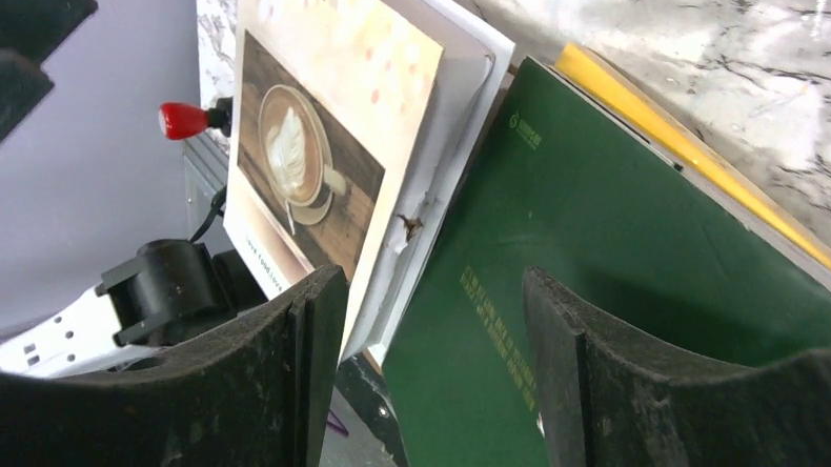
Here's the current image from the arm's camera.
State the lateral offset of the green book at (581, 204) with respect to the gripper tips. Answer in cm. A rough figure will do. Just the number. Positive means right.
=> 5
Tell me the sideways distance I'd have to cover to line up with the yellow book at (581, 64). Answer in cm. A rough figure will do. Just the number. Use signs: + is right.
=> 6
How far must the jaws travel forward to reach the level of the green book at (581, 204) (cm)? A rough figure will do. Just the number.
=> 3
